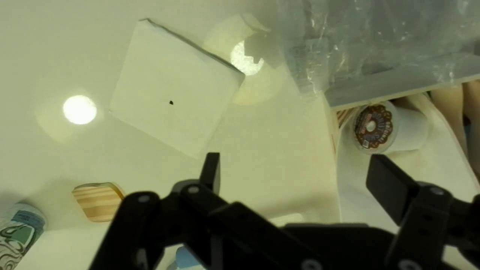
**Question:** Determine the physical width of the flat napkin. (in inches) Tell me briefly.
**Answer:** About 4.8 inches.

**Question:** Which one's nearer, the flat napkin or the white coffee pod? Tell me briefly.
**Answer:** Looks like the white coffee pod.

